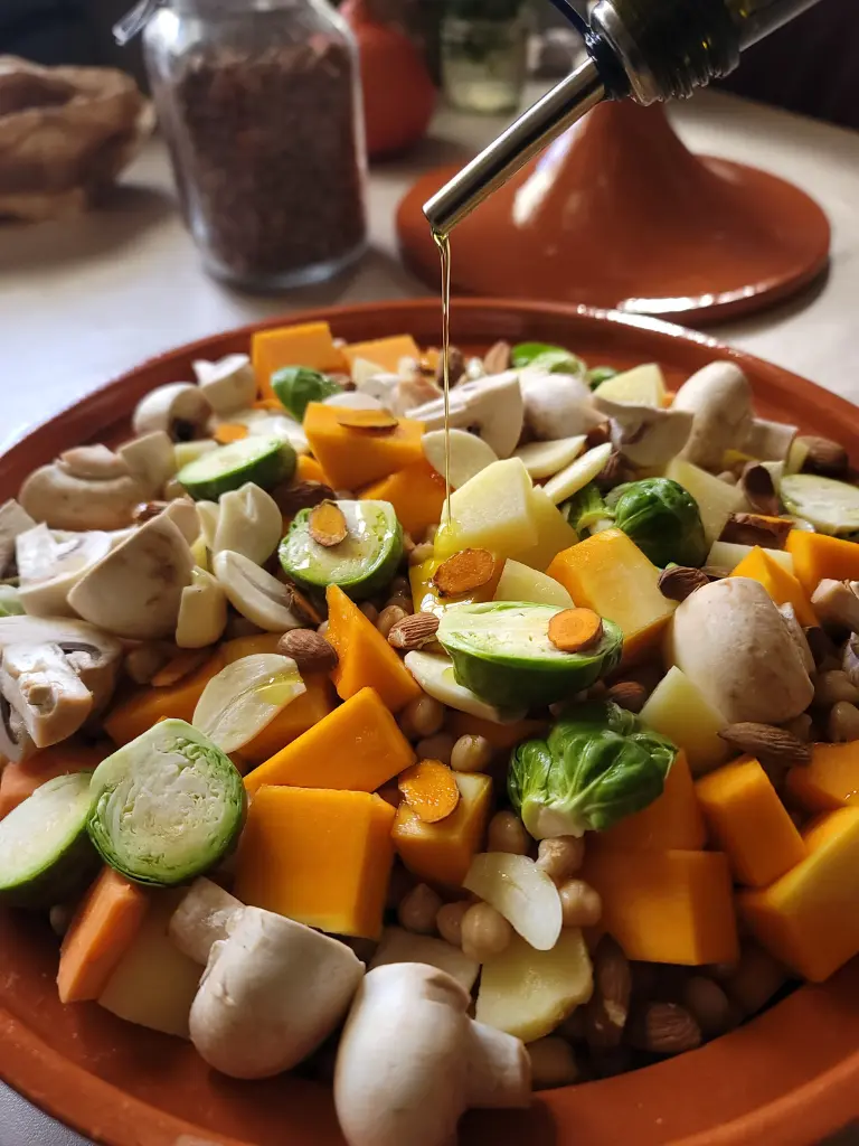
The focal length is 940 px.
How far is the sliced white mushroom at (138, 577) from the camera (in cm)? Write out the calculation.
Opposite edges: (79, 616), (178, 528)
True size ~ 3.5 cm
Apparent size = sqrt((178 - 79)**2 + (616 - 528)**2) = 132 px
Distance = focal length * true size / apparent size = 940 * 3.5 / 132 = 24.9 cm
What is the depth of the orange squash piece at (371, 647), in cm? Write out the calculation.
Opposite edges: (327, 589), (414, 699)
True size ~ 3.6 cm
Apparent size = sqrt((414 - 327)**2 + (699 - 589)**2) = 140 px
Distance = focal length * true size / apparent size = 940 * 3.6 / 140 = 24.2 cm
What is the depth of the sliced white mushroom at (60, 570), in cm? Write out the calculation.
Opposite edges: (15, 548), (111, 548)
True size ~ 2.9 cm
Apparent size = 111 - 15 = 96 px
Distance = focal length * true size / apparent size = 940 * 2.9 / 96 = 28.4 cm
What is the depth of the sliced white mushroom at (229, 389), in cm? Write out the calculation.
Opposite edges: (220, 359), (235, 413)
True size ~ 2.1 cm
Apparent size = sqrt((235 - 220)**2 + (413 - 359)**2) = 56 px
Distance = focal length * true size / apparent size = 940 * 2.1 / 56 = 35.2 cm
